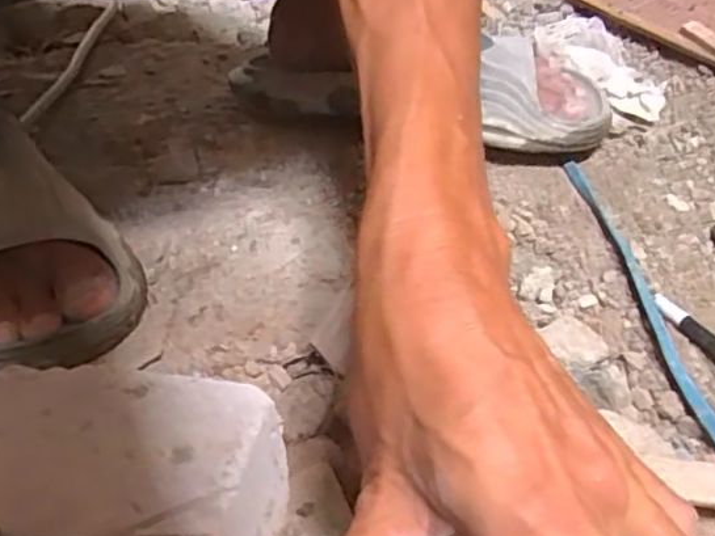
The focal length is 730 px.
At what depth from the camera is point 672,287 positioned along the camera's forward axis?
449mm

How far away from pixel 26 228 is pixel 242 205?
0.459 feet

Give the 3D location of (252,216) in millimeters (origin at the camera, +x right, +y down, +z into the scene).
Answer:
(-68, -36, 528)

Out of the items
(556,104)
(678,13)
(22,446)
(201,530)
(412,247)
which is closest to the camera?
(412,247)

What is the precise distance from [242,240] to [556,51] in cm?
34.5

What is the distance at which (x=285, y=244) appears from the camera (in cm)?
44.5

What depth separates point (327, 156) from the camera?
58.1 cm

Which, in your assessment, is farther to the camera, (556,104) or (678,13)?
(678,13)

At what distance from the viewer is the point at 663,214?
0.496m

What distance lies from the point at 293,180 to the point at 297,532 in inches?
11.64

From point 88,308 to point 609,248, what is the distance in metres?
0.323

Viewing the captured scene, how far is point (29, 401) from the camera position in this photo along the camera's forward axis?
12.07 inches

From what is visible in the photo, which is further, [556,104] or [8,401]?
[556,104]

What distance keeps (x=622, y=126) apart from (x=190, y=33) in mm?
472

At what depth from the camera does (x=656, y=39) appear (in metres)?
0.634

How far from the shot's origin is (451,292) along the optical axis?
0.224m

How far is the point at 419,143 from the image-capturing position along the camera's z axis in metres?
0.254

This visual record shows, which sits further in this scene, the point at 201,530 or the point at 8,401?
the point at 8,401

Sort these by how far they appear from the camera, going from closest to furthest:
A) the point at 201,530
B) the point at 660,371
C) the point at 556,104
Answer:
the point at 201,530 → the point at 660,371 → the point at 556,104

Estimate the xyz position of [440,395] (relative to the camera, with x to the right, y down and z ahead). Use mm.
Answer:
(25, 37, 209)

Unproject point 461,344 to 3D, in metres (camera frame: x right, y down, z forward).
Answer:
(0.032, 0.023, 0.215)

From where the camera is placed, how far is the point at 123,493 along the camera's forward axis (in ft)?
0.886

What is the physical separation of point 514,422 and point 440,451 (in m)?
0.023
